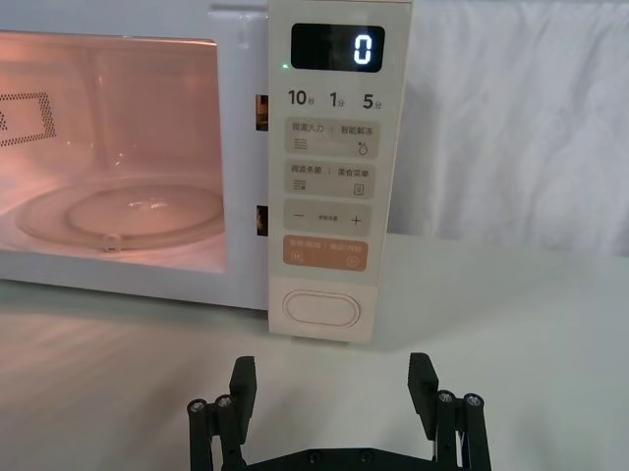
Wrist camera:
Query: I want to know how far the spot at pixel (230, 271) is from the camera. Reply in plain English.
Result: Measured from the camera, the spot at pixel (230, 271) is 12.4 inches away.
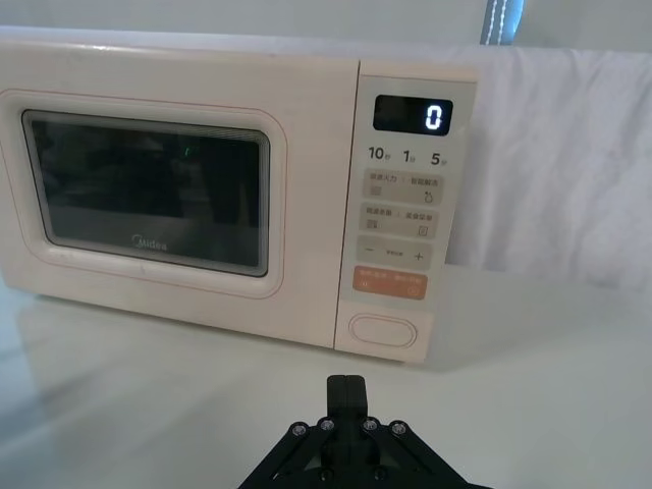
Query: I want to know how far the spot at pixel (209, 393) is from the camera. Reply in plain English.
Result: Measured from the camera, the spot at pixel (209, 393) is 12.5 inches away.
